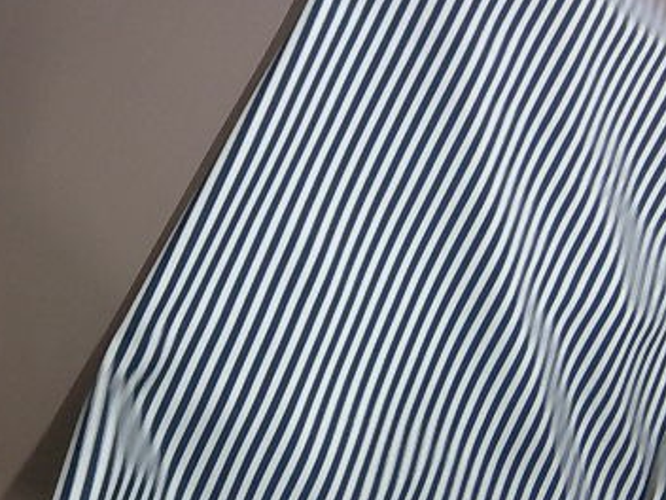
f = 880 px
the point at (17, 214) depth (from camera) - 0.298 m
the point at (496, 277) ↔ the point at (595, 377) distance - 0.063 m
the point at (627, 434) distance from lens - 0.387 m
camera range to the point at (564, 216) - 0.379 m
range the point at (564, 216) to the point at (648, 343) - 0.068 m
